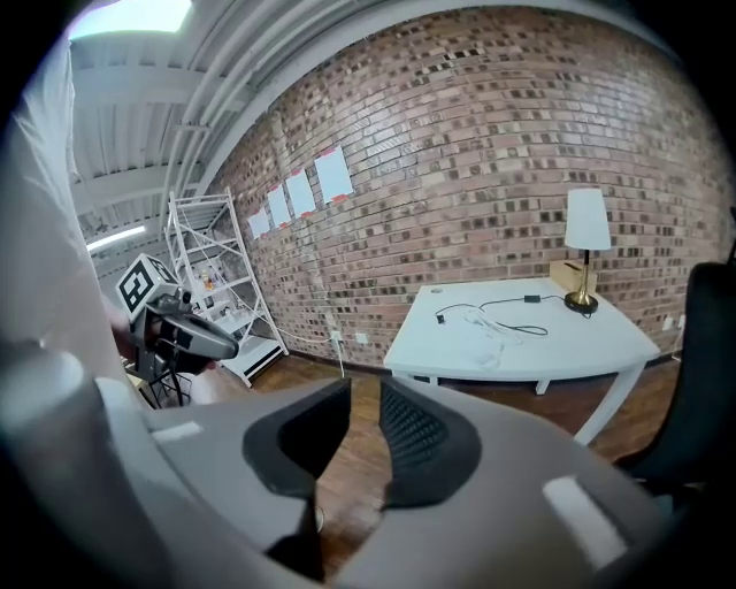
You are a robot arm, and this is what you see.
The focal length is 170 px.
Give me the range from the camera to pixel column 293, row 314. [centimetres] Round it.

160 cm.

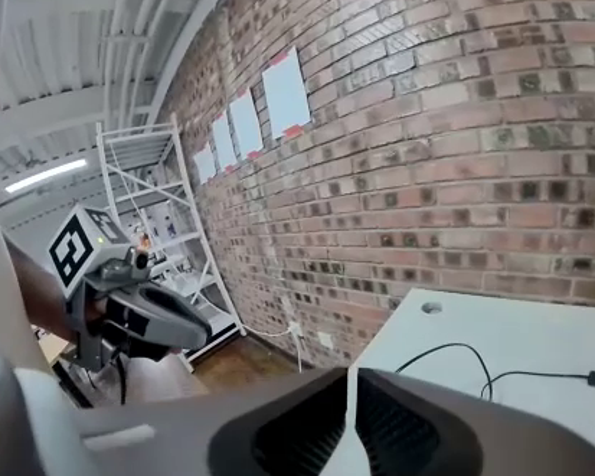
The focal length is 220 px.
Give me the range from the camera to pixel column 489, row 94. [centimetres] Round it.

32 cm.

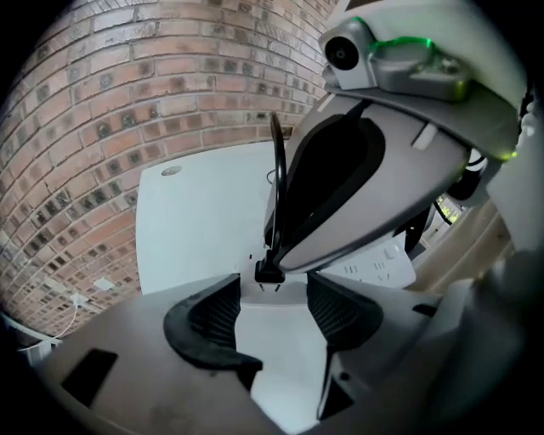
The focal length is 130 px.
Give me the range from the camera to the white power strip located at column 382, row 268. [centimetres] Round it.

12 cm.

